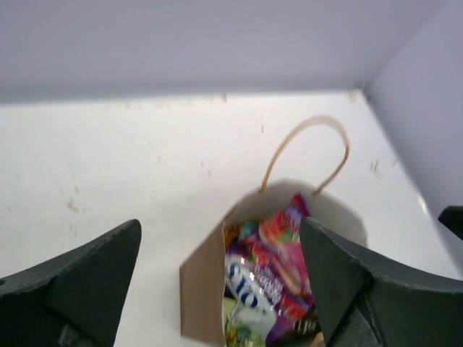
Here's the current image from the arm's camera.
**Question:** I need to line up with the brown paper bag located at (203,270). How far sideways? Reply in plain English.
**Answer:** Something like 3.2 centimetres left.

**Question:** How far in front of the tool tip does the brown paper bag sit along the gripper's pointing direction, ignoring sideways offset? Reply in plain English.
**Answer:** Roughly 6.6 centimetres.

